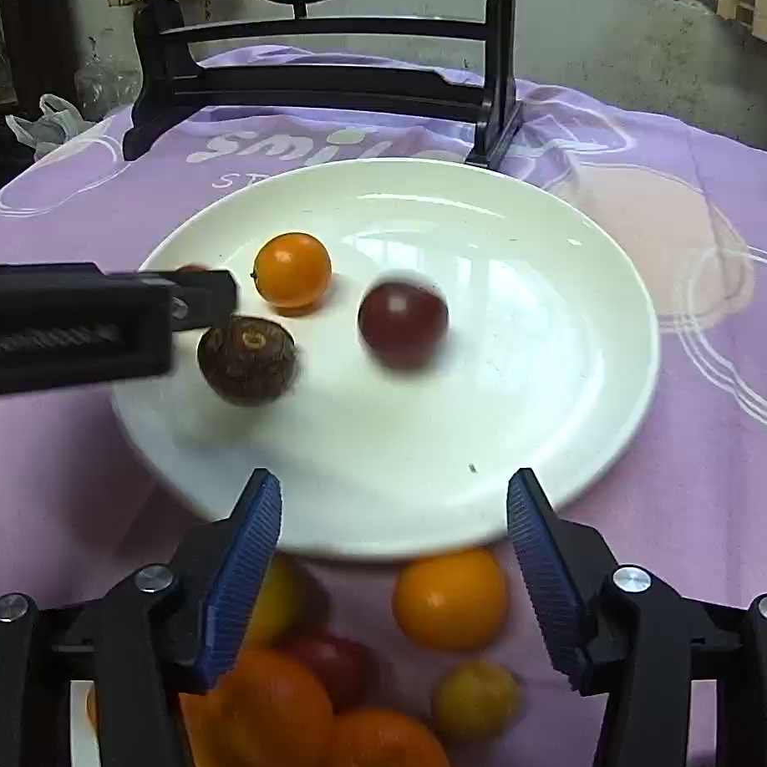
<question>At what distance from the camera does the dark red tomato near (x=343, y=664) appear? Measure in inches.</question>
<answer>Around 5.3 in.</answer>
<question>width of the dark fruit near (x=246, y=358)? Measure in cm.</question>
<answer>Somewhere near 4.4 cm.</answer>
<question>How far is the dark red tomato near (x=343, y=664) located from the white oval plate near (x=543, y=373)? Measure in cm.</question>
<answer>15.0 cm or so.</answer>
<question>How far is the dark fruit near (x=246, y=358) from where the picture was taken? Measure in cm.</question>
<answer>That's 21.1 cm.</answer>
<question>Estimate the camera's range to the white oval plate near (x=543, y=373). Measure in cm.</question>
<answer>About 22.8 cm.</answer>
